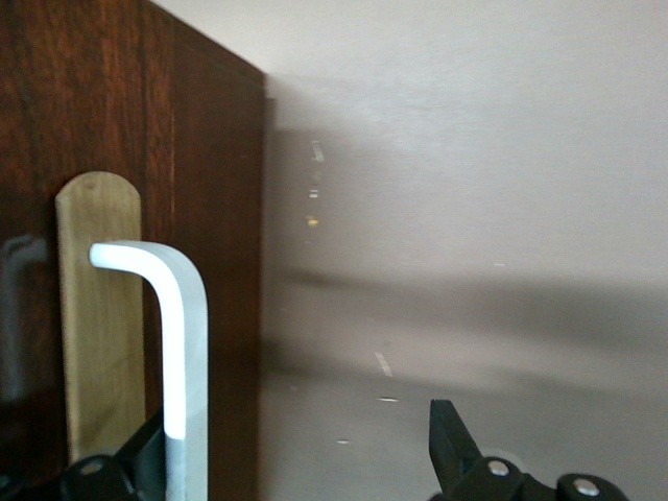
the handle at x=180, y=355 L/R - Left.
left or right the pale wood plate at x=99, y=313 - Left.
